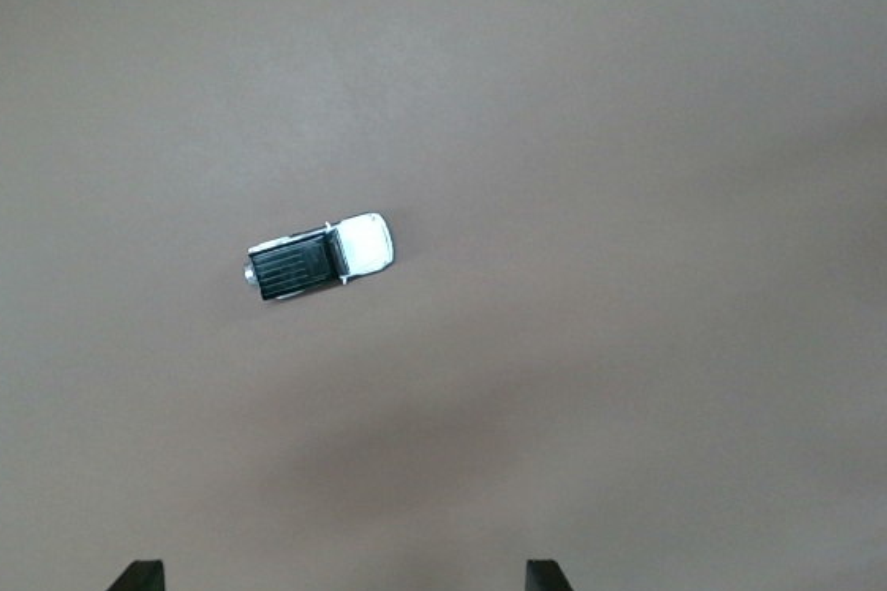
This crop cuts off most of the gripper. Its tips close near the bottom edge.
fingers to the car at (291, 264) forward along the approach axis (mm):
387
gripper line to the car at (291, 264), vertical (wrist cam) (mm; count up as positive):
97
